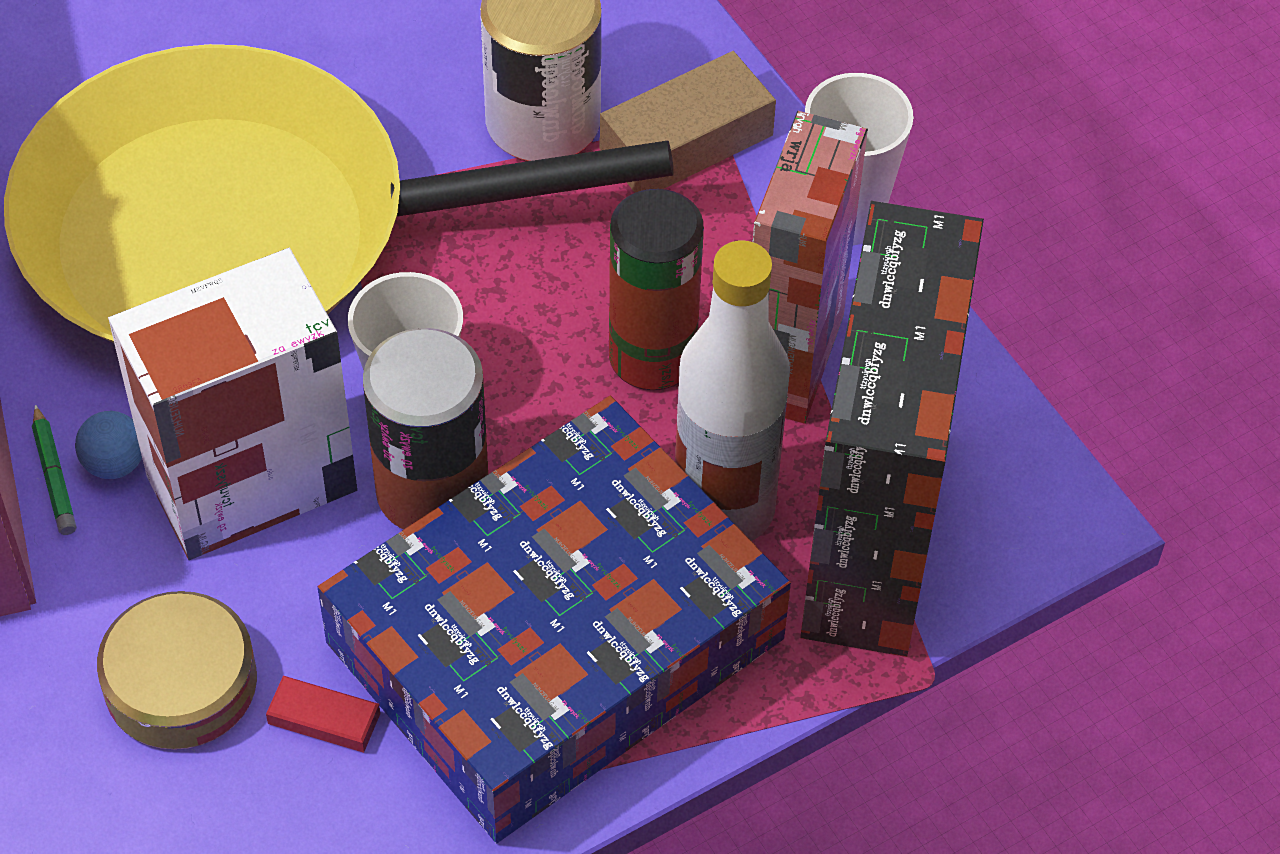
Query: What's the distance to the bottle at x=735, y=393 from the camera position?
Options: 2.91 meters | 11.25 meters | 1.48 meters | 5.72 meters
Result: 1.48 meters
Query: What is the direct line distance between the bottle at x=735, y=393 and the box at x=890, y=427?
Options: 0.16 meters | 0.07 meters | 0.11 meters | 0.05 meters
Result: 0.11 meters
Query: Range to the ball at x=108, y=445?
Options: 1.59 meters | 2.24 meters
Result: 1.59 meters
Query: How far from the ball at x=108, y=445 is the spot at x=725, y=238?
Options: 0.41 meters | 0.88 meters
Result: 0.41 meters
